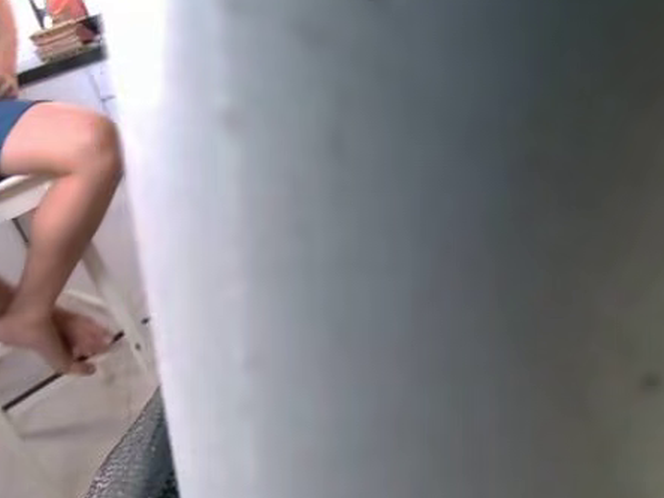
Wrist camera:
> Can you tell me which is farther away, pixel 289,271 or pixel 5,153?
pixel 5,153
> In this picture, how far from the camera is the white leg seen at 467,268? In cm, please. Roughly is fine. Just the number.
5
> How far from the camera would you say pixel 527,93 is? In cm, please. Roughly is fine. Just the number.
4
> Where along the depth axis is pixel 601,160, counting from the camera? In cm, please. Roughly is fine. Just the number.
5
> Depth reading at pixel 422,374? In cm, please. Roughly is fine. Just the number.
5
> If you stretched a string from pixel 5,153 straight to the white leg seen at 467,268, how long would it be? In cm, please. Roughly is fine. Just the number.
123
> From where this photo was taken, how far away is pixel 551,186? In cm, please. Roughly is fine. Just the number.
5
